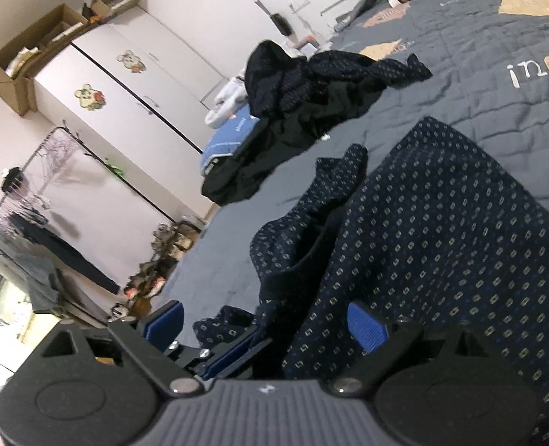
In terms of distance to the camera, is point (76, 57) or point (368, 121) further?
point (76, 57)

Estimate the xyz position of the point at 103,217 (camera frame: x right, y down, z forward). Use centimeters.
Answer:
(-137.9, -5.7, 195.9)

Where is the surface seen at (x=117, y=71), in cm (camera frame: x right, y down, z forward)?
(-114.4, -113.7, 160.0)

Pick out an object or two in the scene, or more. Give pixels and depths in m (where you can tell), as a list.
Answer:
- quilted bed (458,54): 0.385 m
- white wardrobe (120,99): 1.628 m
- clothes rack (27,196)

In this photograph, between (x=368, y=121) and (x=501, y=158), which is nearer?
(x=501, y=158)

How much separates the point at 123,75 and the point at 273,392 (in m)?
2.240

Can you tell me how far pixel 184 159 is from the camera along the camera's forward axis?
193.2cm

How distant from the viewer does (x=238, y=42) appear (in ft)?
6.170

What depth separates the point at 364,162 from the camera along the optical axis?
0.384 metres

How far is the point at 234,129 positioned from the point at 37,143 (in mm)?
1946

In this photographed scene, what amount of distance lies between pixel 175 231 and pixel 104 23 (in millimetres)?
1902

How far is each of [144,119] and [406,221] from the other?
197.8cm

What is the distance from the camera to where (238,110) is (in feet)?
3.393

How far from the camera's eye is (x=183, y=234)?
2.131 m

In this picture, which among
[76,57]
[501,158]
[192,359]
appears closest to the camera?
[192,359]

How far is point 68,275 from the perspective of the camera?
1643mm

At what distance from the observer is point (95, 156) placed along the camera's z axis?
5.766ft

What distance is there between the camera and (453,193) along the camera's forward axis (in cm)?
21.5
